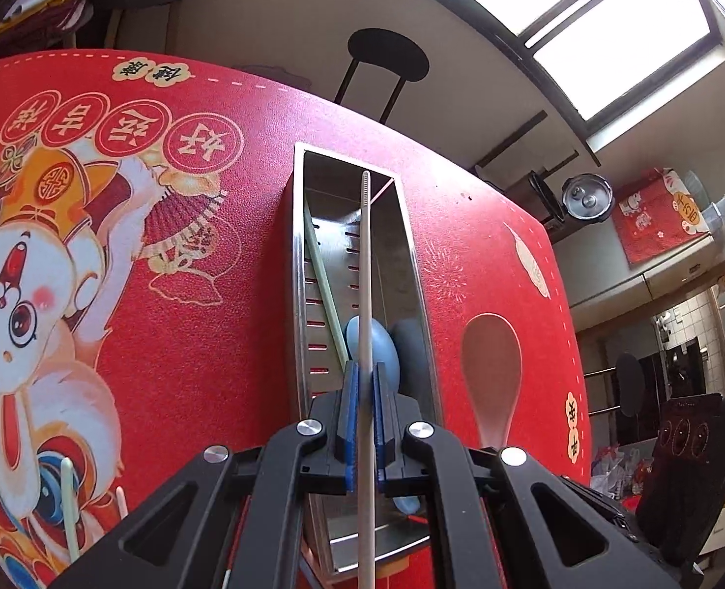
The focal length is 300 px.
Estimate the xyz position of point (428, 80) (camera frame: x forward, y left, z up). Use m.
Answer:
(0.879, -0.238, 0.775)

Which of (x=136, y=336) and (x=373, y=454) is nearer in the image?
(x=373, y=454)

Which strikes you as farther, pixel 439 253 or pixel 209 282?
pixel 439 253

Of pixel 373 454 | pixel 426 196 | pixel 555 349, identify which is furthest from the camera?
pixel 555 349

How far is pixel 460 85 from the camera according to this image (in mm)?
889

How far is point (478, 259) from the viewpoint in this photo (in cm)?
34.3

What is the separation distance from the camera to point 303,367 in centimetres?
14.7

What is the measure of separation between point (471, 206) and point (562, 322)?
25.2 centimetres

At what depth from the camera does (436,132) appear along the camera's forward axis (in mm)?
1113

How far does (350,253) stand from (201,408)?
0.525 ft

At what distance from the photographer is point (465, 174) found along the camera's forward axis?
42.0 cm

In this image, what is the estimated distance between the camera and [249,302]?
185 millimetres

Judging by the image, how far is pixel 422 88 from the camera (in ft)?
3.002

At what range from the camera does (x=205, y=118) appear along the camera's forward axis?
21.5 cm

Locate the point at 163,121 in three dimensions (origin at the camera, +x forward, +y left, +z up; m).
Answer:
(0.191, 0.175, 0.152)

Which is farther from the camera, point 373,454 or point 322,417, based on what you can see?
point 373,454

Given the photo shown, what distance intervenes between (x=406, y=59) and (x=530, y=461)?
859mm

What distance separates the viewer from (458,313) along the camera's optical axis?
11.30 inches

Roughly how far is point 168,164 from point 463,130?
1.224 metres

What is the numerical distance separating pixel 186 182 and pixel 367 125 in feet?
0.784

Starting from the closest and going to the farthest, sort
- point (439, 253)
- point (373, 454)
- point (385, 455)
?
point (385, 455)
point (373, 454)
point (439, 253)

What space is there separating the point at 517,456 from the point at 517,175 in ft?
5.207

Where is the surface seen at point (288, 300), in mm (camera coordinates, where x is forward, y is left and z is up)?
(191, 48, -4)
